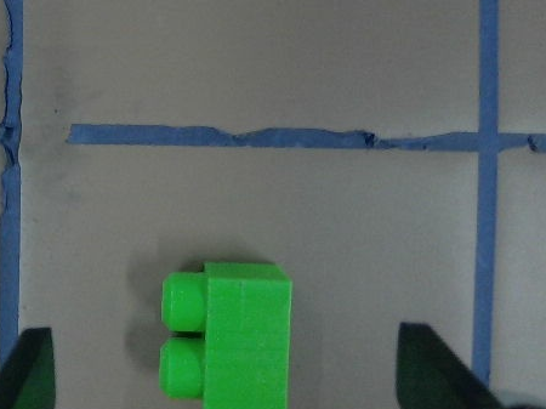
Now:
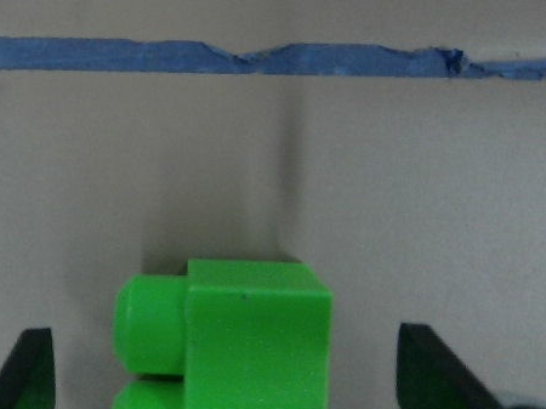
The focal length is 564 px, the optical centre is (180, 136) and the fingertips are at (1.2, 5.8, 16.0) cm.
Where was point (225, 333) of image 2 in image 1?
[229, 306]
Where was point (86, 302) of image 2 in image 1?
[141, 289]
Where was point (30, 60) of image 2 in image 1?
[105, 138]
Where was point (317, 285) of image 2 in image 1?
[284, 277]
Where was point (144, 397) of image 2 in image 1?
[181, 346]
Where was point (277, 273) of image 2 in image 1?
[260, 270]
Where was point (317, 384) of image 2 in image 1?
[283, 335]
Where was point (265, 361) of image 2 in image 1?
[252, 322]
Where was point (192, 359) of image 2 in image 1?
[209, 322]
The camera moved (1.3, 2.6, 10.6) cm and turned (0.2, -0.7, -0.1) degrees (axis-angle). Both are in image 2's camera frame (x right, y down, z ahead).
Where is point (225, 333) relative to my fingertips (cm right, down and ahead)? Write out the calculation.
Match in image 1: (229, 306)
Lens distortion: small
With the camera's turn undone = (229, 306) rotated by (-0.2, 0.7, 0.1) degrees = (236, 308)
Disparity in y = 308 - 333 = -25 px
Pixels from centre = 308 - 136 = 172 px
Depth = (focal length * move down - pixels from centre * move ahead) / disparity = (564 * 2.6 - 172 * 10.6) / (-25) = (1466.4 - 1823.2) / (-25) = -356.8 / (-25) = 14.3 cm
Right of the camera = (x - centre x) * depth / focal length = (225 - 180) * 14.3 / 564 = 1.1 cm
Down from the camera = (y - centre y) * depth / focal length = (333 - 136) * 14.3 / 564 = 5.0 cm
From the fingertips = (right, down, depth) - fingertips = (1.1, 5.0, 14.3) - (1.2, 5.8, 16.0) = (-0.1, -0.8, -1.7) cm
Would the fingertips close on that exact spot? maybe
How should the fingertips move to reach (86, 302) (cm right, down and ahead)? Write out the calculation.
Match in image 1: (141, 289)
Lens distortion: small
With the camera's turn undone = (141, 289) rotated by (-0.2, 0.7, 0.1) degrees = (148, 291)
Disparity in x = 148 - 86 = 62 px
Pixels from centre = 148 - 180 = -32 px
Depth = (focal length * move right - pixels from centre * move ahead) / disparity = (564 * 1.3 - (-32) * 10.6) / 62 = (733.2 - (-339.2)) / 62 = 1072.4 / 62 = 17.3 cm
Right of the camera = (x - centre x) * depth / focal length = (86 - 180) * 17.3 / 564 = -2.9 cm
Down from the camera = (y - centre y) * depth / focal length = (302 - 136) * 17.3 / 564 = 5.1 cm
From the fingertips = (right, down, depth) - fingertips = (-2.9, 5.1, 17.3) - (1.2, 5.8, 16.0) = (-4.1, -0.7, 1.3) cm
Would the fingertips close on that exact spot? maybe
